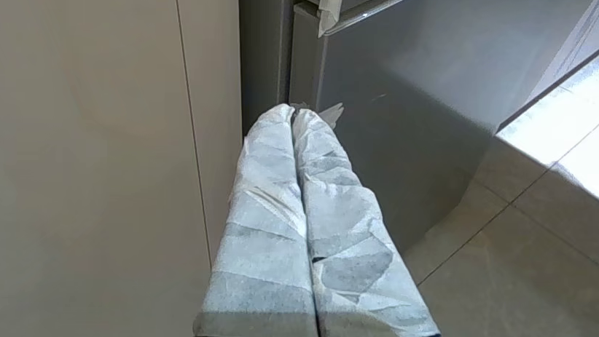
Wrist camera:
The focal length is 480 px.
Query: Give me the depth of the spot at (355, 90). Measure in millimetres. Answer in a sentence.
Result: It's roughly 537 mm from the lens.
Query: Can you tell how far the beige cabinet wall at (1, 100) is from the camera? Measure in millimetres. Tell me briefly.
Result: Estimated at 337 mm.
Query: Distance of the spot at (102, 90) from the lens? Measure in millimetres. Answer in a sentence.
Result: That's 397 mm.
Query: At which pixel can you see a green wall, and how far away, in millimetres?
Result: I don't see the green wall anywhere in the frame.
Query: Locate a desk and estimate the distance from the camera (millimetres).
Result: I don't see any desk in this image.
